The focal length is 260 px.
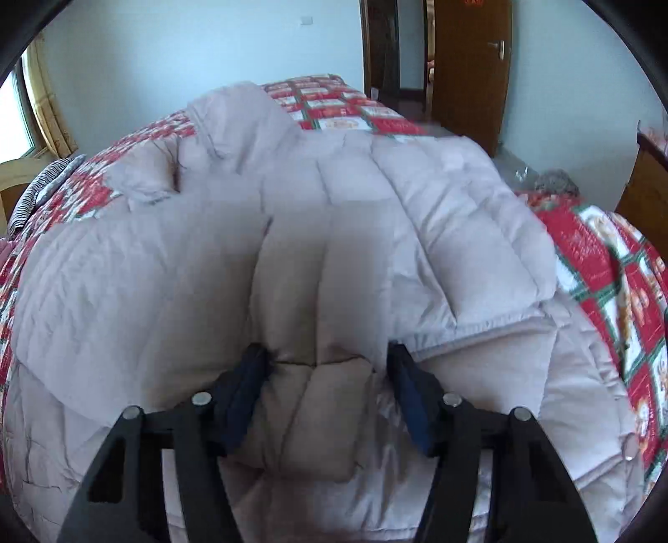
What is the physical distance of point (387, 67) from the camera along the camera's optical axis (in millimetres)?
2543

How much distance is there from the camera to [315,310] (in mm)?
115

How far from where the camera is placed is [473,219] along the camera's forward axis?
13.5 centimetres

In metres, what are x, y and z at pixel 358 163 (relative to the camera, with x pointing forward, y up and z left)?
(0.188, 0.096, -0.025)

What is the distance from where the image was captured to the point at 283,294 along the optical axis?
0.396 feet

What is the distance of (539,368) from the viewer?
8.1 centimetres

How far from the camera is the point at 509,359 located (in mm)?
89

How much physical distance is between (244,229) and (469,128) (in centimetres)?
231.8

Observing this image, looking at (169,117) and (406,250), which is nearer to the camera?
(406,250)

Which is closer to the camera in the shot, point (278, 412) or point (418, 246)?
point (278, 412)

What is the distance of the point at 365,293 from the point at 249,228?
0.092 metres

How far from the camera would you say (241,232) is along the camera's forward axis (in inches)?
6.19

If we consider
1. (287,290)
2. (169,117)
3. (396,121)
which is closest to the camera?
(287,290)

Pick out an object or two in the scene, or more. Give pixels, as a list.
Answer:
- pale beige quilted jacket [334, 217]
- collar [237, 121]

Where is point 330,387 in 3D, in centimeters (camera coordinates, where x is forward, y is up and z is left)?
(8.7, -3.7, -0.1)

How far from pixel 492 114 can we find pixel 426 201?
2.047 metres

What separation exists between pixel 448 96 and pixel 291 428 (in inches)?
105.51

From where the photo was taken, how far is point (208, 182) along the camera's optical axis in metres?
0.201
